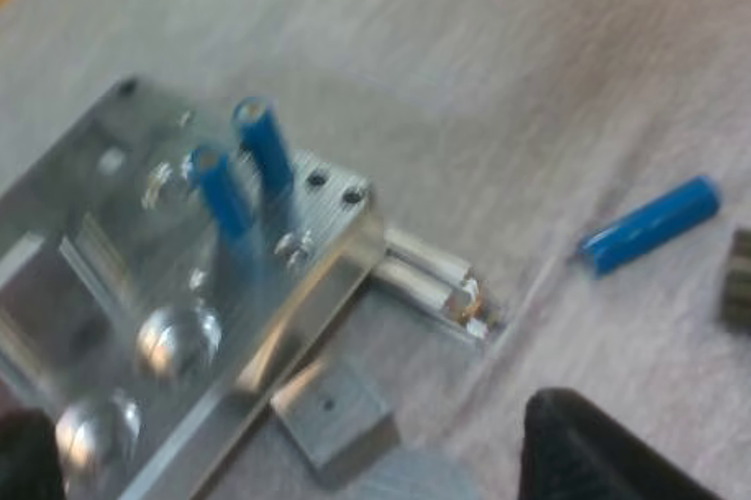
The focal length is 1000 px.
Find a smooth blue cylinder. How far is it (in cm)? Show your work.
Pixel: (694, 202)
Opposite edges: (585, 262), (716, 190)
Size in the image = sqrt((716 - 585)**2 + (262 - 190)**2) = 149 px
Real size ~ 6.7 cm
Depth = focal length * real size / size in the image = 1000 * 6.7 / 149 = 45.0 cm
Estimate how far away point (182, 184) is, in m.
0.50
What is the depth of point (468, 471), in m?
0.42
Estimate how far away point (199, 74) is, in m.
0.64
